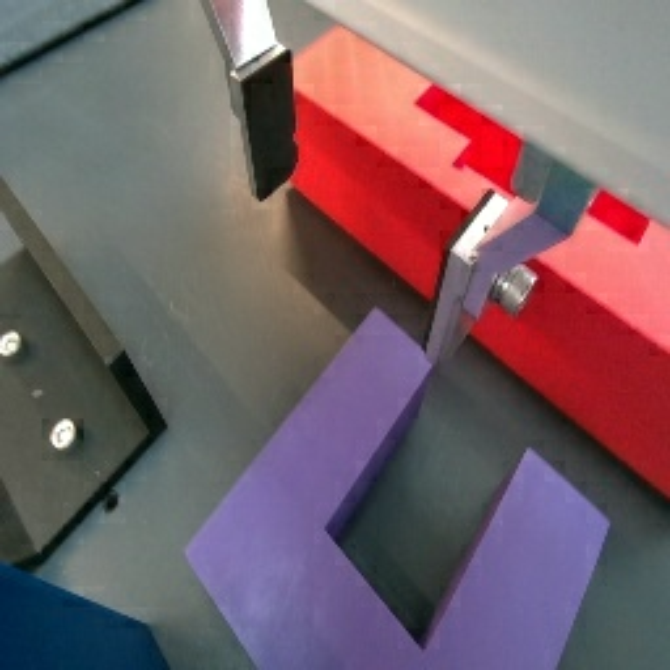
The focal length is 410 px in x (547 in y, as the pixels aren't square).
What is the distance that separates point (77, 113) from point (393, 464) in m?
0.276

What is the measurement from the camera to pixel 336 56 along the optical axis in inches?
8.27

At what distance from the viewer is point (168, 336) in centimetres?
20.1

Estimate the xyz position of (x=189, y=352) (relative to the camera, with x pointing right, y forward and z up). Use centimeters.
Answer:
(-6.7, 19.7, -0.6)

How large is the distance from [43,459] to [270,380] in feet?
0.318

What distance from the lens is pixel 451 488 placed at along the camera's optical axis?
168mm

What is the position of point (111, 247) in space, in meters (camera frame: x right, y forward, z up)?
(-0.121, 0.226, 0.037)

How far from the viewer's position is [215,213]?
238 mm

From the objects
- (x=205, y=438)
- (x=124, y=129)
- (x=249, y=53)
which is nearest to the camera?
(x=249, y=53)

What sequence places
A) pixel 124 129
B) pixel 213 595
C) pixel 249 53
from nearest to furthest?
pixel 213 595, pixel 249 53, pixel 124 129

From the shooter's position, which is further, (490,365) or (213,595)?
(490,365)

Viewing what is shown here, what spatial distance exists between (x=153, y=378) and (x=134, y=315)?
3.2 cm

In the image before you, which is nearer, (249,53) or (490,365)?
(249,53)

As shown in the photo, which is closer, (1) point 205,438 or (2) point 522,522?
(2) point 522,522

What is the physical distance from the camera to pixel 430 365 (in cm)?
15.9

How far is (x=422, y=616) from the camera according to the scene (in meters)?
0.148

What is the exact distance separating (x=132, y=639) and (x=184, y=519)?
42 millimetres

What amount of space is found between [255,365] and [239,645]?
0.088 metres

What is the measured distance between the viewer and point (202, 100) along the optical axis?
11.23 inches

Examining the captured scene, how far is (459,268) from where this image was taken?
113 mm

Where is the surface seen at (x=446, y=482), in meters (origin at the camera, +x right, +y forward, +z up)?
(0.049, 0.170, -0.046)

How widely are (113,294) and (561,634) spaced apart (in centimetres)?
21.9

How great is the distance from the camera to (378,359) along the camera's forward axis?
0.160 metres
